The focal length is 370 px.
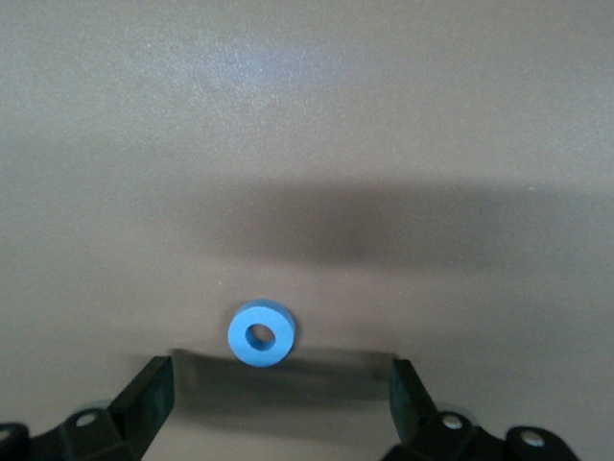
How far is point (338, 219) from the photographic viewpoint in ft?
0.45

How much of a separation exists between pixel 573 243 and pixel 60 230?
0.19 m

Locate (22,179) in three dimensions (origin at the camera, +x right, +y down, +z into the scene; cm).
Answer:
(-10.9, -2.0, 13.9)

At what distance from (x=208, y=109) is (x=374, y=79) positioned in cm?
5.9

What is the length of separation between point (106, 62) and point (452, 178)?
5.06 inches

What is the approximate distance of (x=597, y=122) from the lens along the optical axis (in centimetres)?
12.6

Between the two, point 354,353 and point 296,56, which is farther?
point 354,353

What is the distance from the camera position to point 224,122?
0.13 metres

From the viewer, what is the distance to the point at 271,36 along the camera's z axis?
0.12 m

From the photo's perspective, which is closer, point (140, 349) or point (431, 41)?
point (431, 41)

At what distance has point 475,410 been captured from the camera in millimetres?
149

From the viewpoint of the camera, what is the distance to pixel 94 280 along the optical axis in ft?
0.48

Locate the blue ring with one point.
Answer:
[260,333]

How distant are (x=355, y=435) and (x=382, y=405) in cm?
1.8

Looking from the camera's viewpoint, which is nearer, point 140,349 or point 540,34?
point 540,34

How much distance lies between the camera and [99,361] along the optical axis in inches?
6.04

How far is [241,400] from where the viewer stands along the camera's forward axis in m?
0.15

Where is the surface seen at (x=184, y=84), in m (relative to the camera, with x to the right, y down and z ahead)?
(-0.044, -0.052, 0.130)
